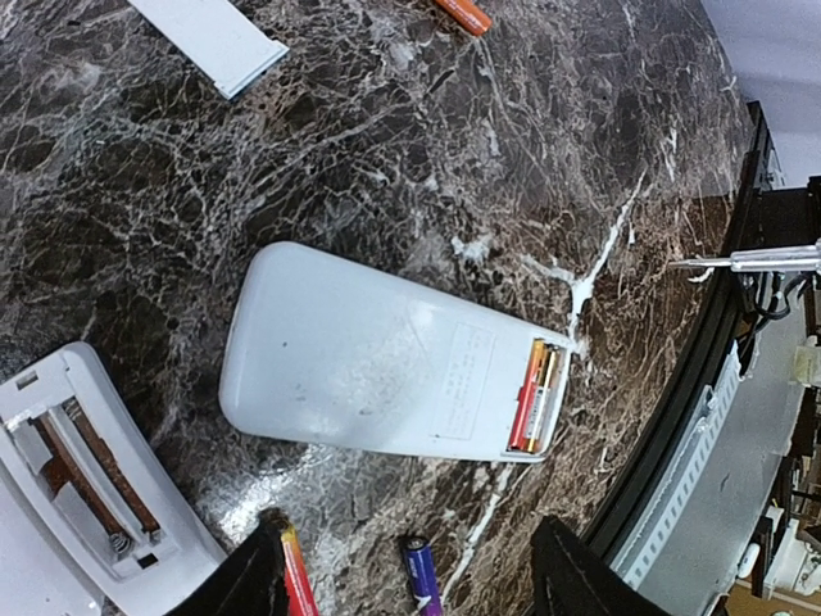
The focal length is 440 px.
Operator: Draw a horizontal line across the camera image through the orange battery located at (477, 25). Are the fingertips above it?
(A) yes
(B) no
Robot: B
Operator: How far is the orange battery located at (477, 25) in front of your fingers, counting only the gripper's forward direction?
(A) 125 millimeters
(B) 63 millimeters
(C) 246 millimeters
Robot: A
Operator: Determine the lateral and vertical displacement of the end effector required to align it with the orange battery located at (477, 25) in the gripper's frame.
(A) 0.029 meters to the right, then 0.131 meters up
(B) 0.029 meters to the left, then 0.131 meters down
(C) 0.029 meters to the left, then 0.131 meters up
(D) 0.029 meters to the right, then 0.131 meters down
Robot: A
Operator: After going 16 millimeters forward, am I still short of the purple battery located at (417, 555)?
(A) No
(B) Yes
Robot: B
